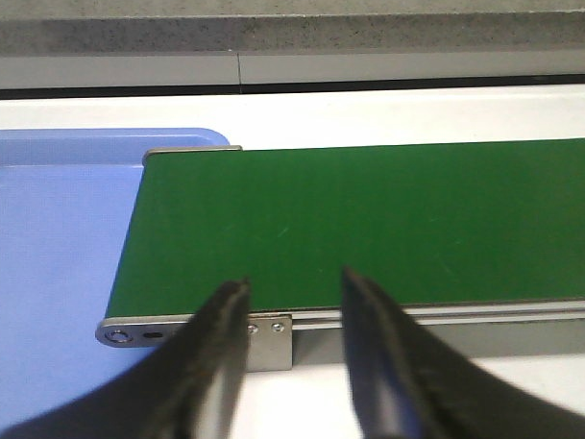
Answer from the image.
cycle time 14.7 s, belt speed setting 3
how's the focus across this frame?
The background is fairly sharp, but the dark shapes at the bottom edge are blurry.
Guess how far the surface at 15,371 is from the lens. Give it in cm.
33.0 centimeters
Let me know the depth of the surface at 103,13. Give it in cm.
48.6 centimeters
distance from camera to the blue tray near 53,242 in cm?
40.4 centimeters
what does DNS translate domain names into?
IP addresses
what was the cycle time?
14.7 s
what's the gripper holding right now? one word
Nothing
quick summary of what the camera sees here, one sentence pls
A flat green surface with a metal frame sits next to something blue on a pale surface, with the gripper's dark fingers at the bottom.
